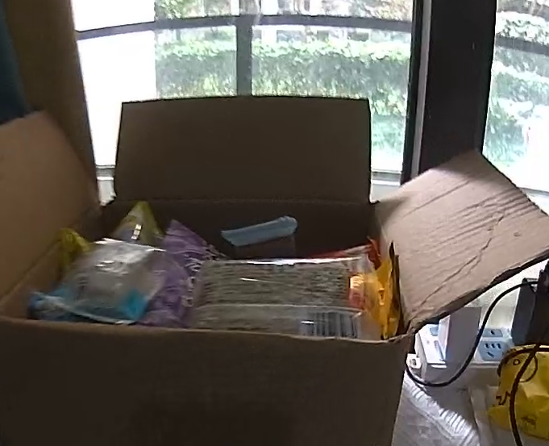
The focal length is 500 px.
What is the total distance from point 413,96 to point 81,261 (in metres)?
0.37

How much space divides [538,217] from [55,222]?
37.9cm

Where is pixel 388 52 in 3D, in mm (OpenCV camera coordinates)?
(414, -660, 1771)

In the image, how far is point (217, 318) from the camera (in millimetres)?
322

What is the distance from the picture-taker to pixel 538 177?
76.00 inches

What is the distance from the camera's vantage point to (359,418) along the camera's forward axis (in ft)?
0.87

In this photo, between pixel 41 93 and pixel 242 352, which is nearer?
pixel 242 352

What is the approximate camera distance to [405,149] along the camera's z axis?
52.6 centimetres

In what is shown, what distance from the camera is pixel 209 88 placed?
190.3 cm

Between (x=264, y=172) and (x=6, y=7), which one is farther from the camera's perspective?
(x=264, y=172)

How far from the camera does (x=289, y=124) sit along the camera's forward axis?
0.51 metres

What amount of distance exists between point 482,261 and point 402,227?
0.11 m

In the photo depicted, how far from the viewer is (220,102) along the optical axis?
51.4cm

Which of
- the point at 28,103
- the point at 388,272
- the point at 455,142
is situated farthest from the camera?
the point at 455,142

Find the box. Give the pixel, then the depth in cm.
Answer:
(200, 402), 26.9 cm

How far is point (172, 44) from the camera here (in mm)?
1842

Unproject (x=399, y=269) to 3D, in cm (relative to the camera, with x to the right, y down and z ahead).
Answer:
(8.9, 3.2, 34.6)

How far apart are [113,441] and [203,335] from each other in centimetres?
9.4
